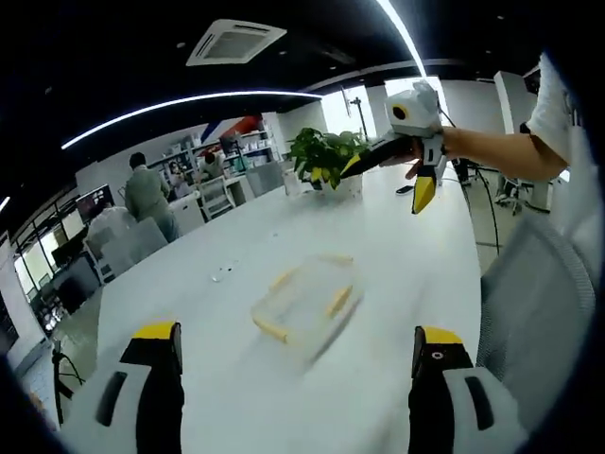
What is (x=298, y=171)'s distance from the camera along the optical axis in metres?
0.872

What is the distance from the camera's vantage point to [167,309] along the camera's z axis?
415mm

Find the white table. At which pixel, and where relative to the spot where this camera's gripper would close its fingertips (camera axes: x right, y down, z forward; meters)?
(378,236), offset (0.216, -0.042, 0.390)

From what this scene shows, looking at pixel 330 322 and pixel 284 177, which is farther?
pixel 284 177

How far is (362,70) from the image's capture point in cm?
406.9

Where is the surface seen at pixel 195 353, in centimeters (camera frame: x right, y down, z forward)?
(-19.5, 22.2, 28.6)

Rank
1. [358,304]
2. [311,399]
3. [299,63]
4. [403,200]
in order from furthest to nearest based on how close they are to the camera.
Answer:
[299,63] → [403,200] → [358,304] → [311,399]

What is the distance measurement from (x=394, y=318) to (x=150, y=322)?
1.828 ft

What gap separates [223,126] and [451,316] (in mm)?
7575

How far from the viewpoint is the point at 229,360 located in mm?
268

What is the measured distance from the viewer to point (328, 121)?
6.261m

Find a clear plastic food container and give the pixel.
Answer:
(307, 303)

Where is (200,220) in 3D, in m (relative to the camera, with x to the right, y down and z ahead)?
(-1.540, -0.199, 2.836)

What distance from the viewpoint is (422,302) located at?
11.22 inches

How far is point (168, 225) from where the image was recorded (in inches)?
63.89

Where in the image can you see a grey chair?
[534, 293]

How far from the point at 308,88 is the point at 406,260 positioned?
6.837 meters

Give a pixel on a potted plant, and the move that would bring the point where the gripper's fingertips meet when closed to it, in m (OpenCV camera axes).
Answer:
[326, 156], offset (0.108, -0.356, 0.623)

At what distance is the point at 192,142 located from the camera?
529.1cm

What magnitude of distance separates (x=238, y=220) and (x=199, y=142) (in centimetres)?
618.9

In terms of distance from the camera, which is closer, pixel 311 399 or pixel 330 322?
pixel 311 399
